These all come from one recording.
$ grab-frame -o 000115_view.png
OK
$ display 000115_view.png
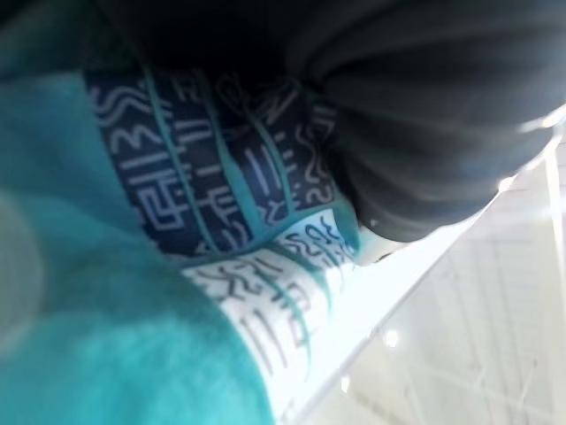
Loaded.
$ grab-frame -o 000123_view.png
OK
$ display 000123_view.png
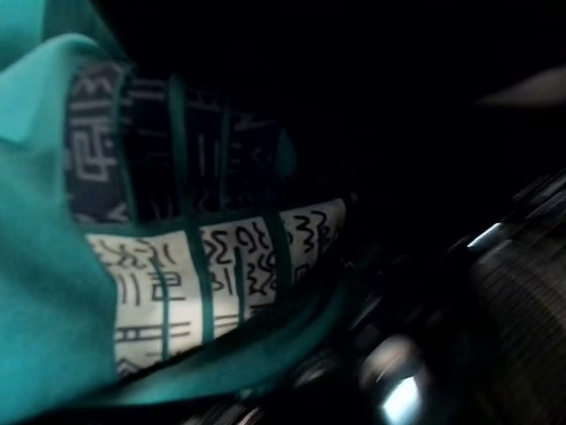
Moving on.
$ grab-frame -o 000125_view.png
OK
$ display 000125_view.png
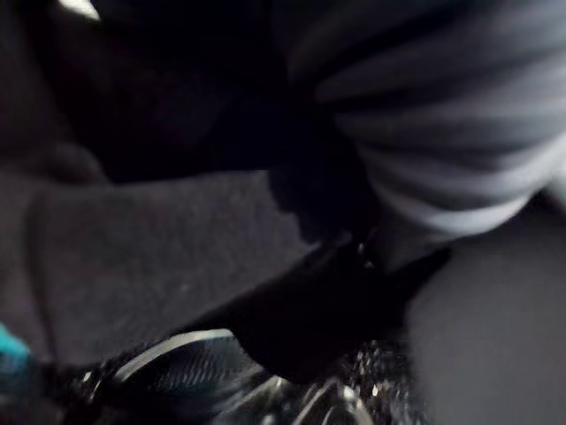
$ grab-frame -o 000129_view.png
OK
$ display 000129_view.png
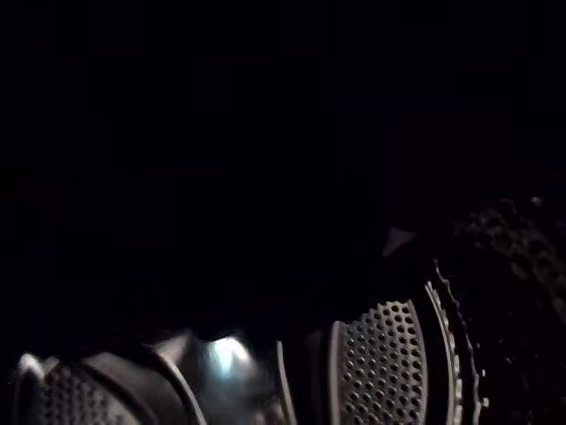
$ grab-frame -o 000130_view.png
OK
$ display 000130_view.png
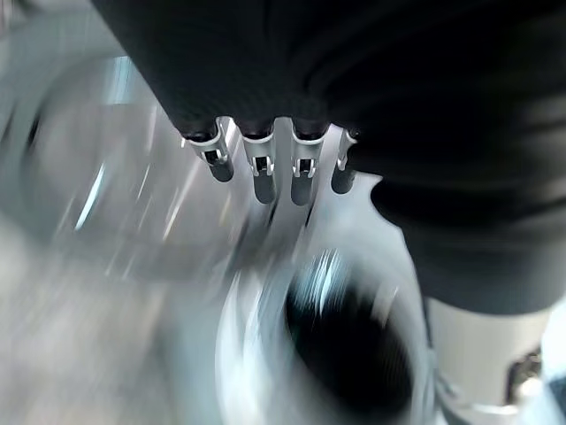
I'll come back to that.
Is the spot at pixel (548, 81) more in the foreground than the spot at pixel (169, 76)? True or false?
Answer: true
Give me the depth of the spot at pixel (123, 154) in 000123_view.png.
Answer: 0.061 metres
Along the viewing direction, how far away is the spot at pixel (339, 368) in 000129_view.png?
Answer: 0.379 metres
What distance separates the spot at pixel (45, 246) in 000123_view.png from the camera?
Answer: 0.064 metres
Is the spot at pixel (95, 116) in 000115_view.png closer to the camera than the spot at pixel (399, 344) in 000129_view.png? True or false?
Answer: true
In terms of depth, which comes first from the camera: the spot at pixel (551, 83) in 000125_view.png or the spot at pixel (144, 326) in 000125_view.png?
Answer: the spot at pixel (551, 83) in 000125_view.png
